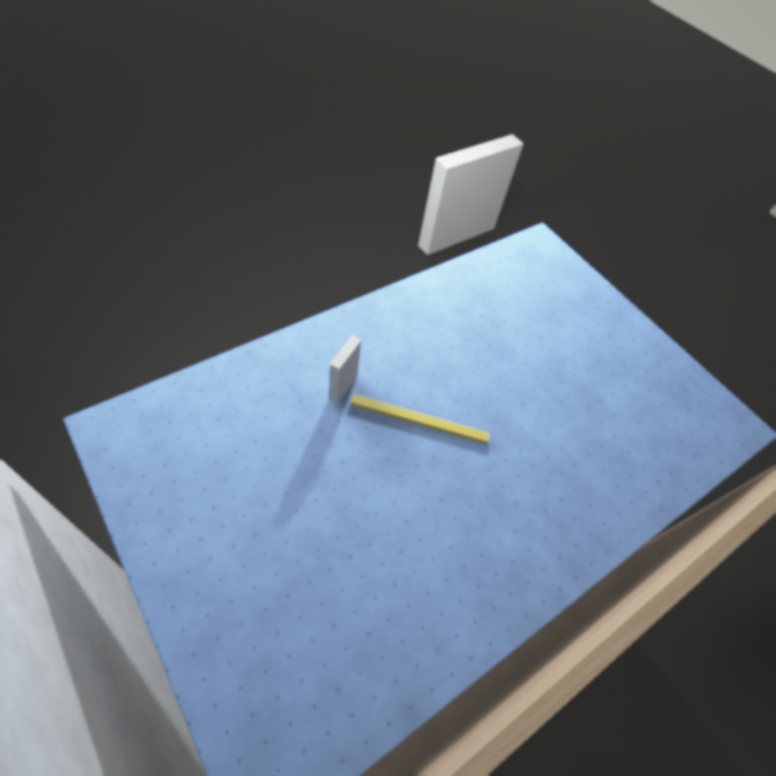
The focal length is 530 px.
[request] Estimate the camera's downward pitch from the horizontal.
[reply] ~56°
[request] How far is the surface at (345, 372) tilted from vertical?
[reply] ~1°
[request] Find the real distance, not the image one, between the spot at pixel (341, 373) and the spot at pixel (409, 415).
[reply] ~0.14 m
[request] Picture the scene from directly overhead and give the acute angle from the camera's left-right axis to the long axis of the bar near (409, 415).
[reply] ~15°
